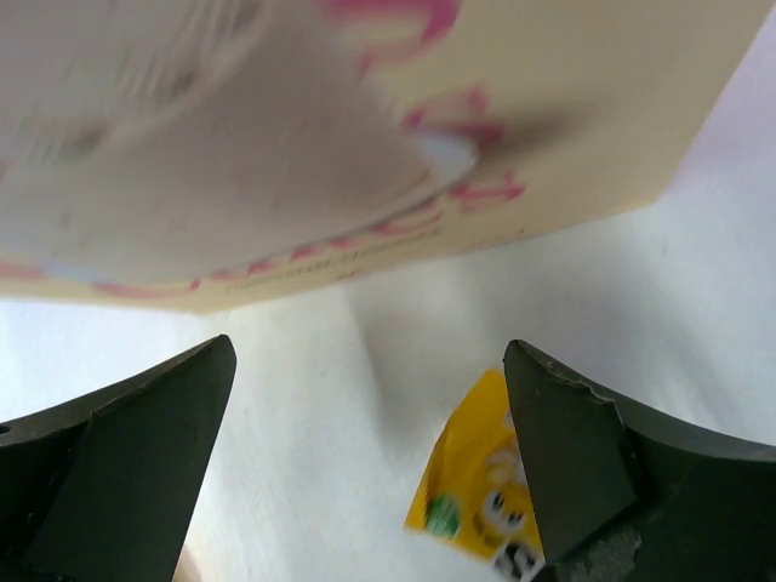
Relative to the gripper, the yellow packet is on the right.
